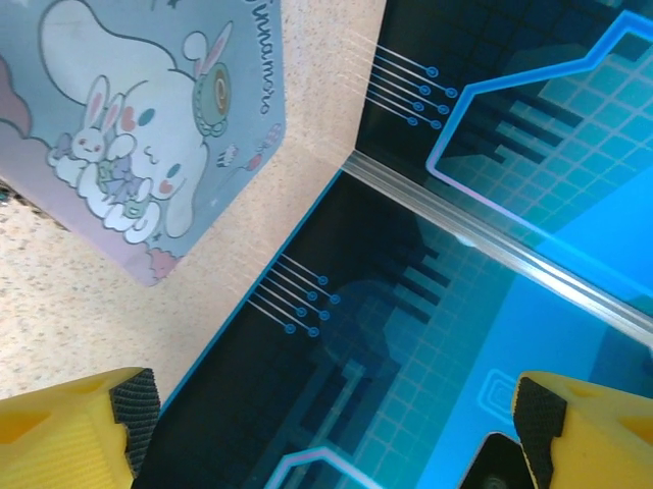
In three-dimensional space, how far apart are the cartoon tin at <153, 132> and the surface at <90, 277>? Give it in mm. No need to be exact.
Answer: The direct distance between the cartoon tin at <153, 132> and the surface at <90, 277> works out to 182 mm.
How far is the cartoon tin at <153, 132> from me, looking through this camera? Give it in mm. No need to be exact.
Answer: Relative to the camera, the cartoon tin at <153, 132> sits at a depth of 150 mm.
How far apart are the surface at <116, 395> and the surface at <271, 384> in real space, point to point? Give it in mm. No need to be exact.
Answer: A string stretched from the surface at <116, 395> to the surface at <271, 384> would measure 647 mm.
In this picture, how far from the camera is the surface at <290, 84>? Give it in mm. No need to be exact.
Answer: The photo places the surface at <290, 84> at a depth of 399 mm.
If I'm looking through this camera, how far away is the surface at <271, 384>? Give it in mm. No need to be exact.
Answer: The range from the camera to the surface at <271, 384> is 686 mm.
